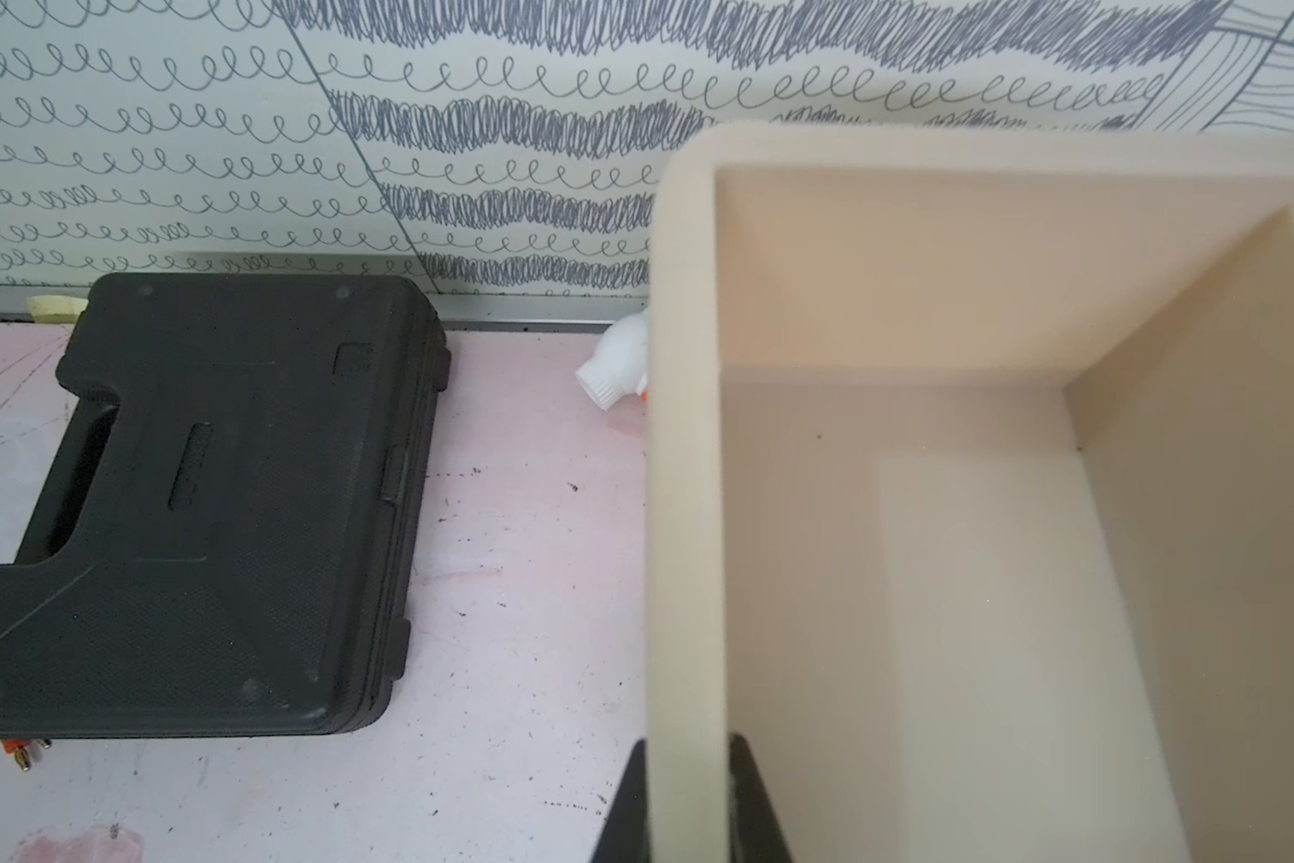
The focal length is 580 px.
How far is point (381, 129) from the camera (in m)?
0.305
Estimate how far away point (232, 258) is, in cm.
39.4
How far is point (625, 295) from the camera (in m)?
0.426
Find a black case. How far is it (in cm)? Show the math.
Pixel: (195, 604)
Edge pixels: (178, 736), (185, 276)
Span in pixels = √((185 - 178)² + (736 - 276)²) = 460 px
Real span ≈ 23.1 cm
Depth = focal length · real span / span in pixels = 580 · 23.1 / 460 = 29.1 cm
